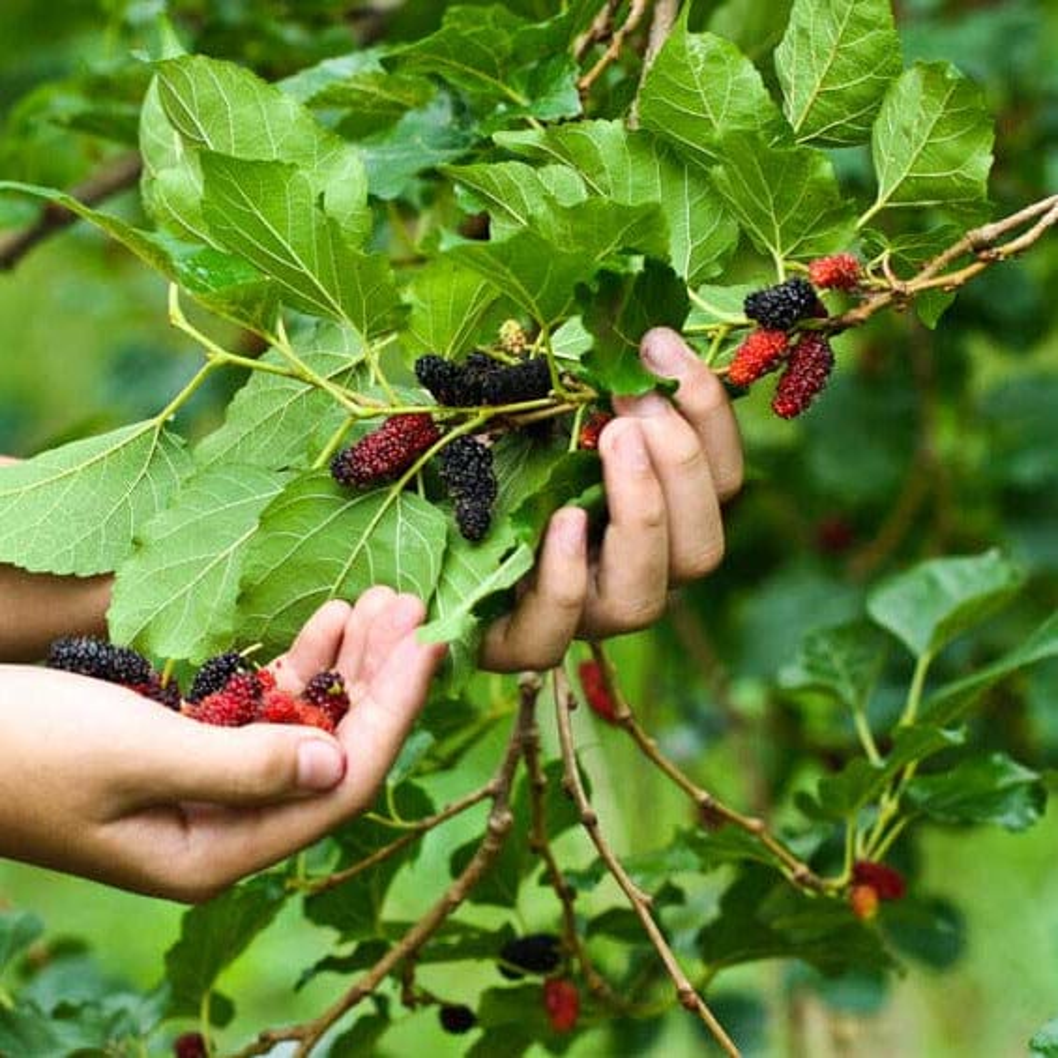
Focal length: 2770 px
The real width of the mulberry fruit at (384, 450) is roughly 0.013m.
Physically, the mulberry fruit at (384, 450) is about 0.030m in length.
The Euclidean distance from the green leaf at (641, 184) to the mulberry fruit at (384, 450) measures 0.097m.
